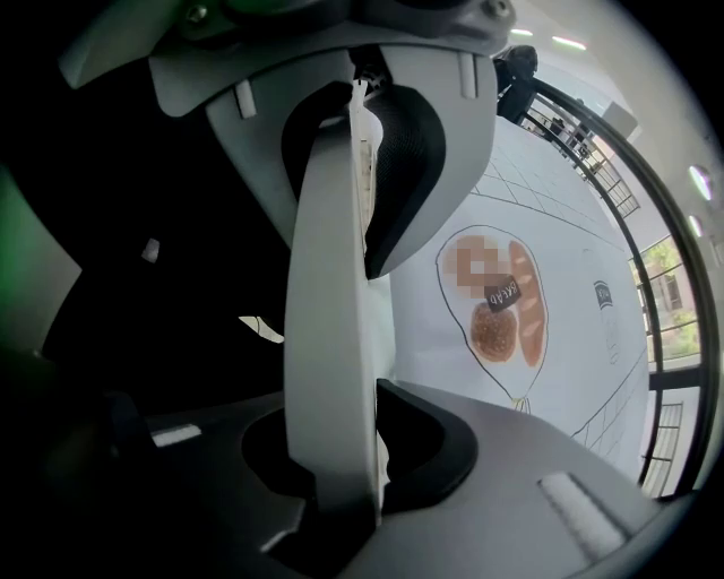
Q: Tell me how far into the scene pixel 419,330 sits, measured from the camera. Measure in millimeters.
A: It's 119 millimeters away.
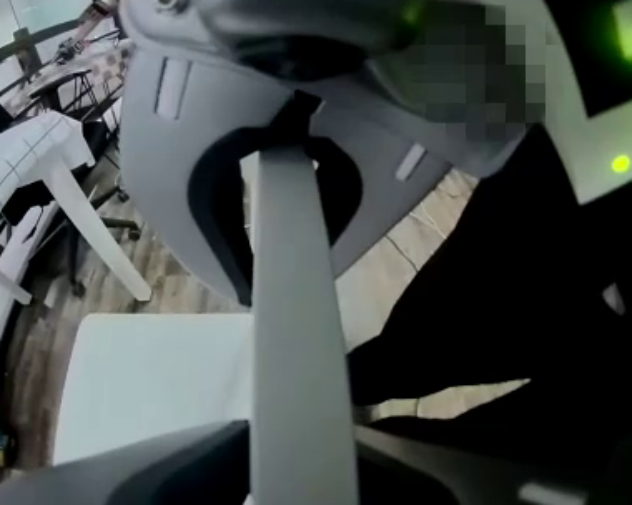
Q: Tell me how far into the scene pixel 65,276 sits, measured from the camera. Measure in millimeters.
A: It's 836 millimeters away.
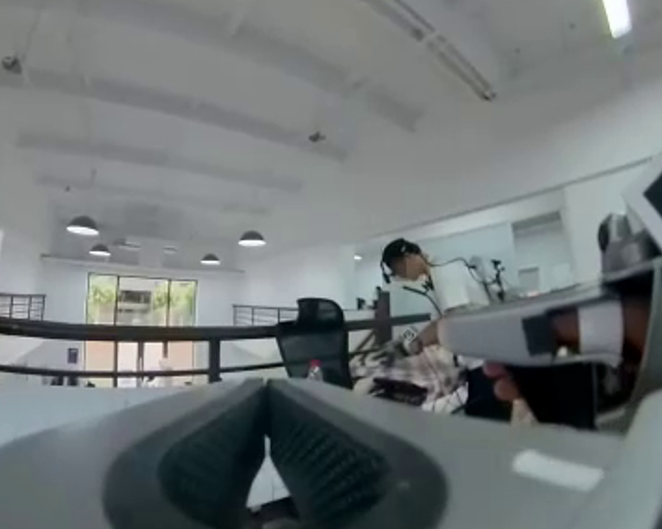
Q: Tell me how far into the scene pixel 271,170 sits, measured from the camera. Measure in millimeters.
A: It's 4508 millimeters away.
